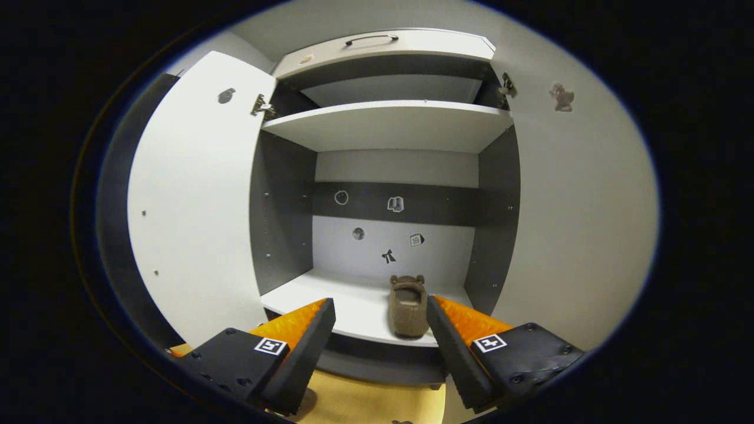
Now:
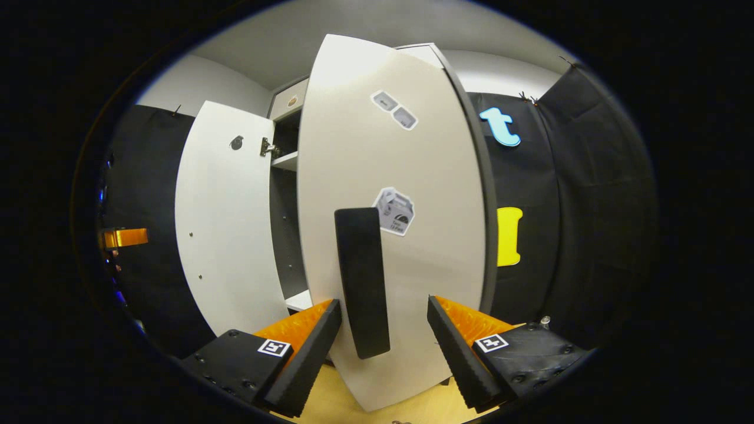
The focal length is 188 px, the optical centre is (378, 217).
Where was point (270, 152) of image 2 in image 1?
[263, 111]
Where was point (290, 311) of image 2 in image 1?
[265, 310]
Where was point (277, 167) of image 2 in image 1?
[268, 131]
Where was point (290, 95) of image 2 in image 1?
[306, 53]
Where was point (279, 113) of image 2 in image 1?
[286, 70]
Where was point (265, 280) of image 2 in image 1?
[238, 274]
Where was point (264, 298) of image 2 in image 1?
[236, 295]
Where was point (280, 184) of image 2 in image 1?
[266, 152]
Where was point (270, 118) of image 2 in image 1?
[273, 74]
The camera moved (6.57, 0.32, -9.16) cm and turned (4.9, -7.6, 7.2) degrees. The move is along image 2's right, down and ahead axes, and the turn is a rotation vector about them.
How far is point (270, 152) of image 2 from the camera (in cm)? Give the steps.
In image 1: (263, 111)
Lens distortion: too large to triangulate
Depth by eye: about 44.2 cm
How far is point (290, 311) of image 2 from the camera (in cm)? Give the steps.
In image 1: (265, 310)
Lens distortion: too large to triangulate
Depth by eye: about 44.2 cm
